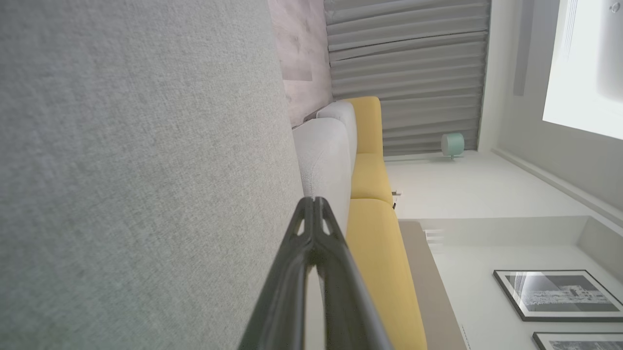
- depth from camera for the point at <189, 160>
- The point at <189, 160> has a depth from the camera of 0.15 m.
- What's the camera's distance to the point at <468, 61>?
- The camera sees the point at <468, 61> at a depth of 2.98 m.
- Taking depth into account, what's the distance between the point at <553, 151> and the point at <173, 209>?
- The distance of the point at <553, 151> from the point at <173, 209> is about 3.33 m.
- Which is nearer in depth, the point at <438, 285> or the point at <553, 151>?
- Of the point at <553, 151> and the point at <438, 285>, the one nearer the lens is the point at <438, 285>.
